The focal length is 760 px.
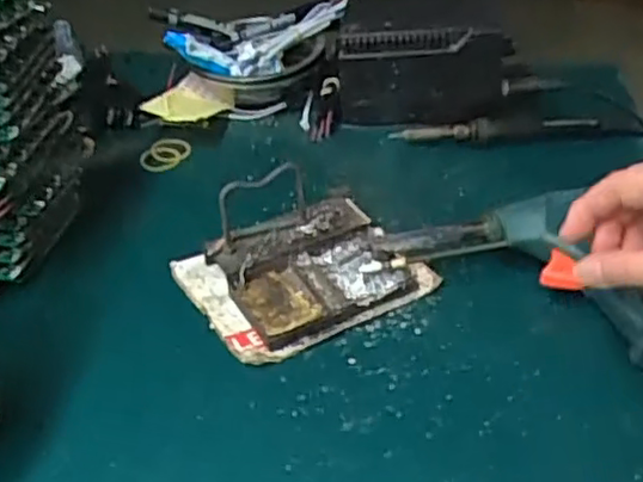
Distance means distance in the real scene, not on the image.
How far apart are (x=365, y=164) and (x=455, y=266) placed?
156 mm

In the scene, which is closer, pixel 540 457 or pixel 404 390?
pixel 540 457

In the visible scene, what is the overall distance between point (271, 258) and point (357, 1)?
13.22 inches

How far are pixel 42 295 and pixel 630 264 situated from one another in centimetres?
37.6

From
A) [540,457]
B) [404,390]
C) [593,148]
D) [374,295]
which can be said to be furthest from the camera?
[593,148]

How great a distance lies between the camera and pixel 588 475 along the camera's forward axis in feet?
1.258

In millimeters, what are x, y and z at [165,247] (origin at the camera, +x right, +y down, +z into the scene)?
(-115, 5, 561)

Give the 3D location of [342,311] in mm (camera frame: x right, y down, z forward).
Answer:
(13, 45, 477)

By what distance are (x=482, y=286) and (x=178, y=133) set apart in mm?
312

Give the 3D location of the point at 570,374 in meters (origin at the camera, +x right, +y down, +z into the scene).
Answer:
(0.145, 0.078, 0.434)

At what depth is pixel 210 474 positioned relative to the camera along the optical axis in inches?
15.45

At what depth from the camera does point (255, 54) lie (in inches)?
26.93

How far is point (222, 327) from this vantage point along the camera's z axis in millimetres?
480

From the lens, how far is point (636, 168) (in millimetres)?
398

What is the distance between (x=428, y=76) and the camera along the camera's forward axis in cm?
65.3

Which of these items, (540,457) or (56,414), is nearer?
(540,457)

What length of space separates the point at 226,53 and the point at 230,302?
0.912 ft

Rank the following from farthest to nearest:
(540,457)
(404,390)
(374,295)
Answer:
1. (374,295)
2. (404,390)
3. (540,457)

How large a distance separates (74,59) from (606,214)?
52.1cm

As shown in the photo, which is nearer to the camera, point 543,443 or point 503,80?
point 543,443

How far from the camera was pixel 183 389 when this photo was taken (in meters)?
0.448

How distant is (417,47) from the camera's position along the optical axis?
24.93 inches

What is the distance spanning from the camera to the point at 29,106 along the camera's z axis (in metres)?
0.509
